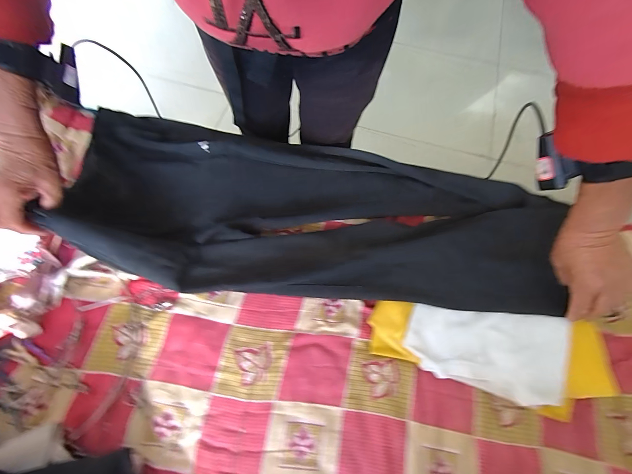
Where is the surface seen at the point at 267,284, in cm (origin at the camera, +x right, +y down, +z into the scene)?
(-7.7, 7.6, 44.9)

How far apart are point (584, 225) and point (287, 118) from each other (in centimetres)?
59.2

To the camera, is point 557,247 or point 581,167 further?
point 557,247

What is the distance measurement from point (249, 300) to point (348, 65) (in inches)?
17.05

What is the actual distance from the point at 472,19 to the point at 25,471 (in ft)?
7.643

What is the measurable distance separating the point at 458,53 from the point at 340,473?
6.530 feet

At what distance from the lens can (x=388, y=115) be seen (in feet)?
5.448

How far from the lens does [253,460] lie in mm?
402

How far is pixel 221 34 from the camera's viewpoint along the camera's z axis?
12.31 inches

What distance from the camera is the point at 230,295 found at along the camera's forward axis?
0.485m

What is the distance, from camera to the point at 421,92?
162.5 centimetres

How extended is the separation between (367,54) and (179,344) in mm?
570

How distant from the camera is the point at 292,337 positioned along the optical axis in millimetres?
457

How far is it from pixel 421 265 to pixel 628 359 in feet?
1.205

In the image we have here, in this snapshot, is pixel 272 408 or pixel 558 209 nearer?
pixel 272 408

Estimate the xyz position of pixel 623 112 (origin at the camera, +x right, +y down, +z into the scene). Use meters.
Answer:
(0.285, -0.115, 0.262)

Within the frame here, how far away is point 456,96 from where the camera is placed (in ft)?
4.993

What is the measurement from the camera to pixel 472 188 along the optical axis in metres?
0.534

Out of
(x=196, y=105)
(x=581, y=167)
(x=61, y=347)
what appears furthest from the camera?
(x=196, y=105)

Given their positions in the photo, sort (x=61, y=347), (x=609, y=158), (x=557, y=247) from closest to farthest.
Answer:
(x=609, y=158) → (x=557, y=247) → (x=61, y=347)

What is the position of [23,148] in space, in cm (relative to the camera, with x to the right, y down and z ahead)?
(-36.9, -11.2, 35.7)

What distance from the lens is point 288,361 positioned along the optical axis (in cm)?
44.4
